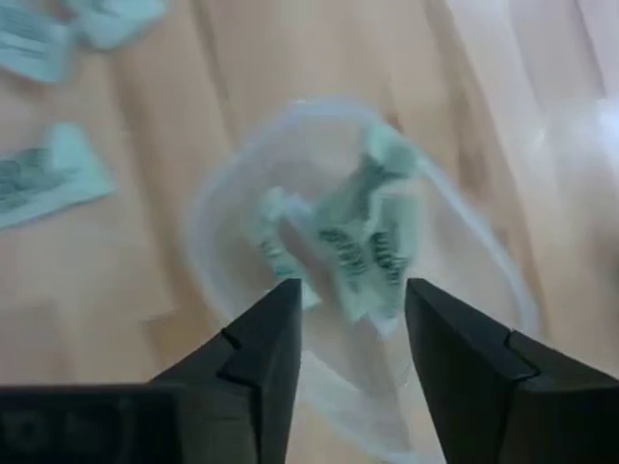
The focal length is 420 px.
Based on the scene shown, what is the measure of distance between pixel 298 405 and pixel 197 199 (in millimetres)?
105

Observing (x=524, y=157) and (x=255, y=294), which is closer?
(x=255, y=294)

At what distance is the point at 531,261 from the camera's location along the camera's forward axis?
0.757 ft

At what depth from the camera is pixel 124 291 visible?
0.179 m

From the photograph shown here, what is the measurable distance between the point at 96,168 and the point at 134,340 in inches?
2.90

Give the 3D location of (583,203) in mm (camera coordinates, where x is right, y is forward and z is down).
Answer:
(163, 243, -17)

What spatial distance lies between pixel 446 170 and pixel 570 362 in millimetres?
168

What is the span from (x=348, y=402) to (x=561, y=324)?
132 mm

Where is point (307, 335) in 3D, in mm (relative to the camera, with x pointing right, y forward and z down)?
(-1, 194, 48)

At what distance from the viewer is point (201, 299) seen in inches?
7.33

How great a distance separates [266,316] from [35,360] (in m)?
0.137

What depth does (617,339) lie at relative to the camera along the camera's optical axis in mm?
242

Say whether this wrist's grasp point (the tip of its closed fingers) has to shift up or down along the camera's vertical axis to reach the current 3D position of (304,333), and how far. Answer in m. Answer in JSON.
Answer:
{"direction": "down", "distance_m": 0.029}

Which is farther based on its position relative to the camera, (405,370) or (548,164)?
(548,164)

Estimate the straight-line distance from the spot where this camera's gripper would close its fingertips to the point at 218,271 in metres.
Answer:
0.097

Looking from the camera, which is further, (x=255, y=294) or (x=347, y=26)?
(x=347, y=26)

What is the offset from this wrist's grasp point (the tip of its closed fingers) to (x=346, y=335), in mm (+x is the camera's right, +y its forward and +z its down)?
(3, 91, 31)

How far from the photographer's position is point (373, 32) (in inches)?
8.52

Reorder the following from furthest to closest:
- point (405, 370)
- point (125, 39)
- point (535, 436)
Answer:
point (405, 370)
point (125, 39)
point (535, 436)

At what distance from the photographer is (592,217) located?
0.243 metres

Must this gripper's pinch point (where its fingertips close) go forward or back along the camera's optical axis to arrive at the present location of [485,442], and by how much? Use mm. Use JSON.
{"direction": "back", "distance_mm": 41}

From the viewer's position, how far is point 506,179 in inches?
9.06

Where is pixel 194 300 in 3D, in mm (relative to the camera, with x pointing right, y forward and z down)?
(-50, 185, 30)

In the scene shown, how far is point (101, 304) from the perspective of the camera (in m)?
0.176

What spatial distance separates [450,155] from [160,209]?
14.9 centimetres

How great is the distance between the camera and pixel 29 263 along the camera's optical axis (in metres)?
0.171

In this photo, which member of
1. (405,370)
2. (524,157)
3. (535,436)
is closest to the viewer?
(535,436)
